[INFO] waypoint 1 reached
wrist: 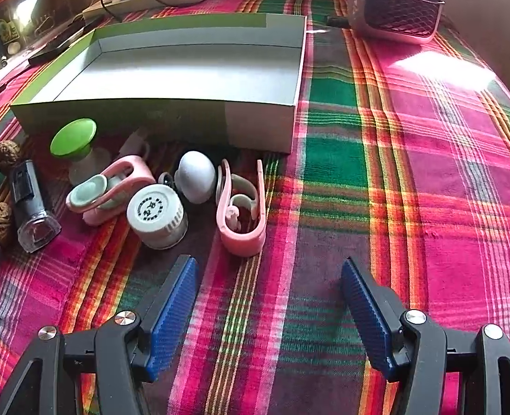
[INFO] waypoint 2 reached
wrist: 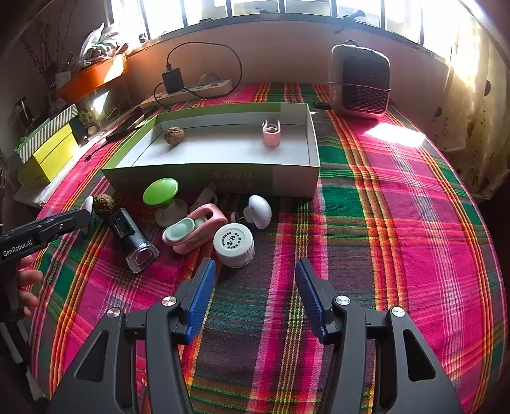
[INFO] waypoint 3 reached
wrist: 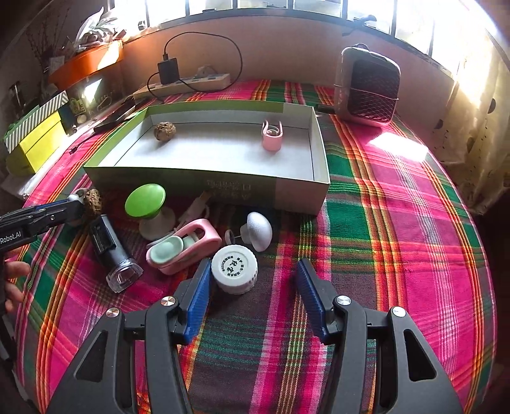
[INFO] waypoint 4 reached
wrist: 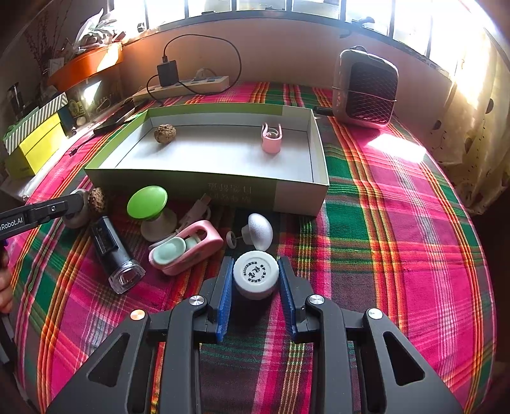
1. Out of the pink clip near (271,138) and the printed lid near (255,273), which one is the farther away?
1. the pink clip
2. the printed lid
1. the pink clip
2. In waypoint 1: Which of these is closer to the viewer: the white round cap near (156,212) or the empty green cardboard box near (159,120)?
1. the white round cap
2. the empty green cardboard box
1. the white round cap
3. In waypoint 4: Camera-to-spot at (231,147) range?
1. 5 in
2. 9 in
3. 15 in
2. 9 in
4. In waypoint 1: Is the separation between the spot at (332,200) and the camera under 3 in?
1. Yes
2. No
2. No
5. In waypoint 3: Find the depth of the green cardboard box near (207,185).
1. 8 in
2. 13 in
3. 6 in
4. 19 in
3. 6 in
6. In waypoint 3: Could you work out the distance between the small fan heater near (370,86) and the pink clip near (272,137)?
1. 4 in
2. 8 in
2. 8 in
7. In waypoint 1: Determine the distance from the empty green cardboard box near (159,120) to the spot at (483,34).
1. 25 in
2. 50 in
1. 25 in
